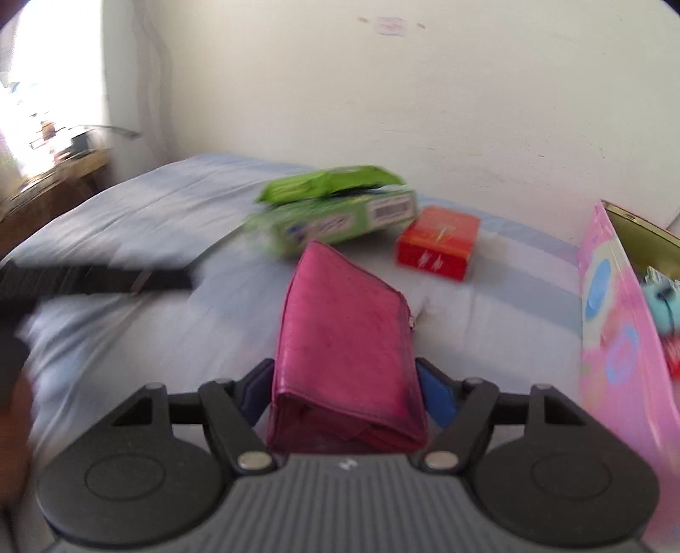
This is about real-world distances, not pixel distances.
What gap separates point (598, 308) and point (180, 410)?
0.785 feet

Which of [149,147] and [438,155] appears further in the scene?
[149,147]

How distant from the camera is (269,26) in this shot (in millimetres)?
331

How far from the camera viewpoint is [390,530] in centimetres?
3.9

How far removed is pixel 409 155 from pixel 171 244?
289 mm

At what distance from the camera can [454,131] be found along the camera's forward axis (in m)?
0.317

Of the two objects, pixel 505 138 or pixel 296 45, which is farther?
pixel 296 45

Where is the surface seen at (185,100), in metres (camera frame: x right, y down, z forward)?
(-0.329, -0.389, 0.490)

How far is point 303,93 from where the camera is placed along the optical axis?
38.0 cm

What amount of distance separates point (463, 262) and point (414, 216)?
0.059 m

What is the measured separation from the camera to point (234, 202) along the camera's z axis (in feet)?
1.060

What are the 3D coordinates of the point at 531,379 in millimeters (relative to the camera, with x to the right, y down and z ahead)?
(100, 47, 148)

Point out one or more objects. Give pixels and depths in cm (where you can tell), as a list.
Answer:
- green box [335,221]: 20.7 cm
- pink biscuit tin [616,335]: 12.5 cm
- striped bedsheet [140,212]: 31.5 cm
- red box [437,242]: 21.7 cm
- magenta zip pouch [347,348]
- green wipes pack [329,182]: 23.5 cm

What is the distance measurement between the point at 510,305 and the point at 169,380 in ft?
0.709

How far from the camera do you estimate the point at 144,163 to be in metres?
0.583

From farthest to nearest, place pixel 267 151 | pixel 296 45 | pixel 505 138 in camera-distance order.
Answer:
pixel 267 151 → pixel 296 45 → pixel 505 138

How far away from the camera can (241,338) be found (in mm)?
171

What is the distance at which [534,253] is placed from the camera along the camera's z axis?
26.0 cm
